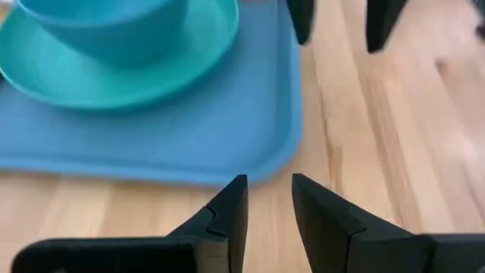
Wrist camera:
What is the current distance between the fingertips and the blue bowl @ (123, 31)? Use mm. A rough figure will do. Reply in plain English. The distance from the fingertips to the blue bowl is 175 mm.
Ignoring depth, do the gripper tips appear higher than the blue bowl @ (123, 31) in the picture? No.
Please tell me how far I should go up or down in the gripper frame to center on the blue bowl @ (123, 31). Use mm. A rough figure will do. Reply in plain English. In the gripper's frame, the vertical correction needed to align with the blue bowl @ (123, 31) is 70 mm up.
